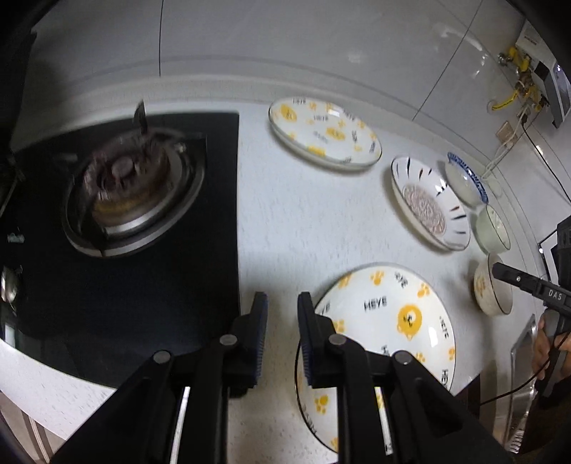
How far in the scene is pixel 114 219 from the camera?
182mm

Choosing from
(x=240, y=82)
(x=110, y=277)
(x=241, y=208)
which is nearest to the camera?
(x=110, y=277)

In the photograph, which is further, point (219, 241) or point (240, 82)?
point (240, 82)

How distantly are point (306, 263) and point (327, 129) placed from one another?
28.0 cm

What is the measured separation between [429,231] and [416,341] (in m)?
0.16

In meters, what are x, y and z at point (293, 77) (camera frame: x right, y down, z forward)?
(0.022, -0.325, 0.352)

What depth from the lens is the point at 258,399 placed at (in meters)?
0.16

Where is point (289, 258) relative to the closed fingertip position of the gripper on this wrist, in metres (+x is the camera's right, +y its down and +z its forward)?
(0.007, -0.015, 0.102)

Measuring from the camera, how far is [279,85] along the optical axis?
0.36 m

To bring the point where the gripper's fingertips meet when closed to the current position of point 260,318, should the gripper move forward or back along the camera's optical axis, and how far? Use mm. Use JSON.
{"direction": "back", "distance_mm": 33}

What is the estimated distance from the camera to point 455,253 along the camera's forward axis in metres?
0.31

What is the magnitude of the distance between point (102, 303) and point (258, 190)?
221mm

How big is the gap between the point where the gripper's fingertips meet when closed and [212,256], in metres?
0.10

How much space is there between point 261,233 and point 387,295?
0.16m

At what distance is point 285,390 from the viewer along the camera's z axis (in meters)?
0.17

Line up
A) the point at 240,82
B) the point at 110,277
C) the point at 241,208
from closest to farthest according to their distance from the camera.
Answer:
the point at 110,277, the point at 241,208, the point at 240,82

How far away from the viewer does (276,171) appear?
0.963 feet

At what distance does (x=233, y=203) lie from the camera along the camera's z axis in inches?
9.59

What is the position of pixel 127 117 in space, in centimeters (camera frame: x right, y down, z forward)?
(-27.8, -21.8, 27.1)

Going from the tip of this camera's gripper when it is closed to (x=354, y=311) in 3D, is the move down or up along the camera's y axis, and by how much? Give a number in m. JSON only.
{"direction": "down", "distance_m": 0.036}

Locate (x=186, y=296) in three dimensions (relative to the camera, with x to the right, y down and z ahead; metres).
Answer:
(-0.088, 0.051, 0.181)

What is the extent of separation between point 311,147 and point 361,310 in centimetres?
22.6

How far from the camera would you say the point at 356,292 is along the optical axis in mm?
206

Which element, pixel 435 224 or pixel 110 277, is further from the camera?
pixel 435 224

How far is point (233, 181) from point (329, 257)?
14.7 centimetres

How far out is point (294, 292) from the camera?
21.5cm

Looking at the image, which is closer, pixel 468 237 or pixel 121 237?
pixel 121 237
